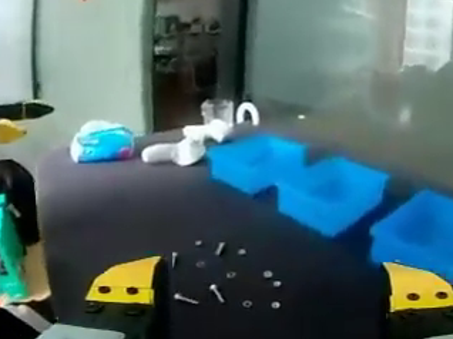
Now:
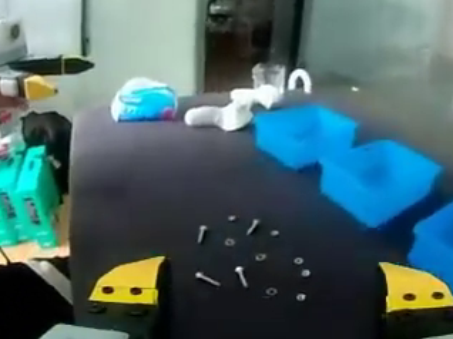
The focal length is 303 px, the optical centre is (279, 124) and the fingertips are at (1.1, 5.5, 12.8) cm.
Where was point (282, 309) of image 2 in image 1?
[261, 317]
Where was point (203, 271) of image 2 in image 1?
[180, 292]
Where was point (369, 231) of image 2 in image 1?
[329, 240]
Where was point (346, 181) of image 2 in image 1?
[302, 198]
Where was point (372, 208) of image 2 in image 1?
[329, 219]
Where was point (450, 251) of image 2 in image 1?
[409, 246]
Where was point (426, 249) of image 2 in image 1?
[386, 248]
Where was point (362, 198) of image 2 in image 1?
[319, 212]
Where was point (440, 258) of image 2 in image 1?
[401, 253]
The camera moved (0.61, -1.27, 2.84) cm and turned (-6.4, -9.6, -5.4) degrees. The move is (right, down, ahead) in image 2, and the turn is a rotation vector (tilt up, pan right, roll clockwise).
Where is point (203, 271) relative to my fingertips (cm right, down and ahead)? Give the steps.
Match in image 1: (180, 292)
Lens distortion: too large to triangulate
Depth ≈ 27.3 cm
Right of the camera ≈ -7.7 cm
Down from the camera ≈ 14.8 cm
Offset = (right, down, depth) - fingertips = (-7.7, 14.8, 27.3) - (1.1, 5.5, 12.8) = (-8.8, 9.3, 14.5) cm
Is that point where the fingertips would close? no
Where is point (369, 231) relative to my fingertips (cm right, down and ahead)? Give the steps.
Match in image 1: (329, 240)
Lens distortion: large, but it has little effect on this depth
Corrected for the turn = (329, 240) rotated by (6.4, 9.6, 5.4) degrees = (370, 213)
Parallax in y = 213 - 231 = -18 px
Pixels from centre = 213 - 124 = 89 px
Depth = (focal length · move down - pixels from centre · move ahead) / parallax = (303 · (-1.27) - 89 · 2.84) / (-18) = (-384.81 - 252.76) / (-18) = -637.57 / (-18) = 35.4 cm
Right of the camera ≈ 11.4 cm
Down from the camera ≈ 13.5 cm
Offset = (right, down, depth) - fingertips = (11.4, 13.5, 35.4) - (1.1, 5.5, 12.8) = (10.3, 8.0, 22.6) cm
Is that point where the fingertips would close? no
